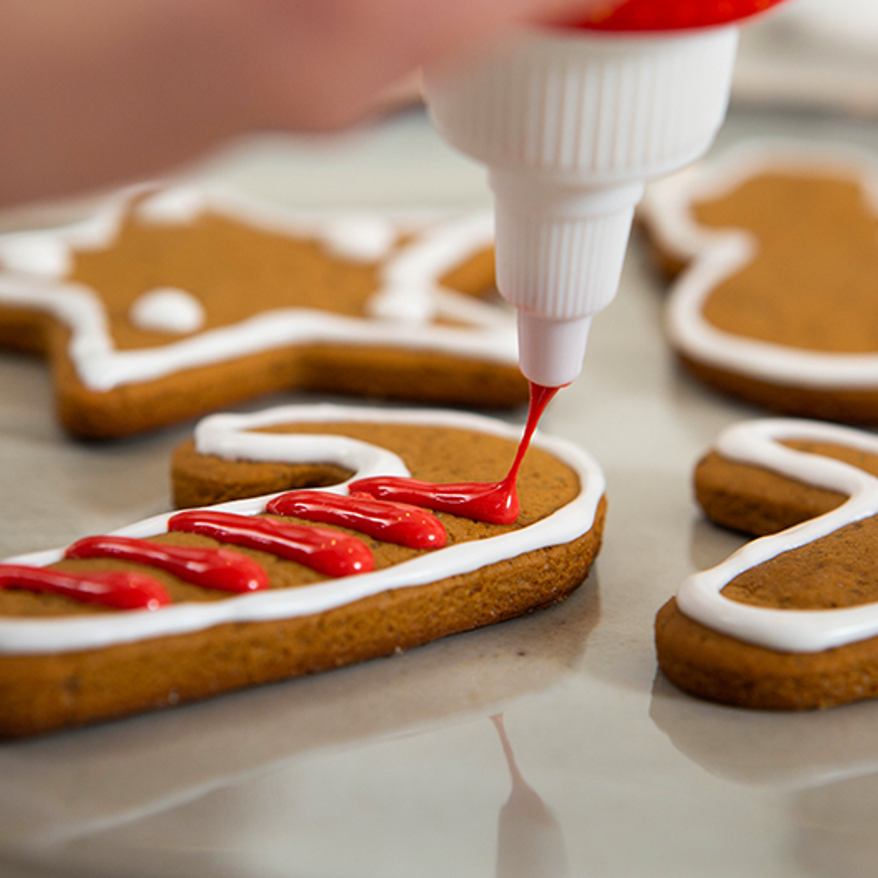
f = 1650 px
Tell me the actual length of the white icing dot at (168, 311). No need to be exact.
The real-world length of the white icing dot at (168, 311) comes to approximately 1cm.
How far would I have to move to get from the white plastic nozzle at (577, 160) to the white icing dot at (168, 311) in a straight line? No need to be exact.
Taking depth into account, the white plastic nozzle at (577, 160) and the white icing dot at (168, 311) are 12cm apart.
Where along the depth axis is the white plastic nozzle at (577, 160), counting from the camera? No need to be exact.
Along the camera's viewing axis, the white plastic nozzle at (577, 160) is 16cm out.
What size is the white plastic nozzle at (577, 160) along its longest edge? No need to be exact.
The longest side of the white plastic nozzle at (577, 160) is approximately 3cm.
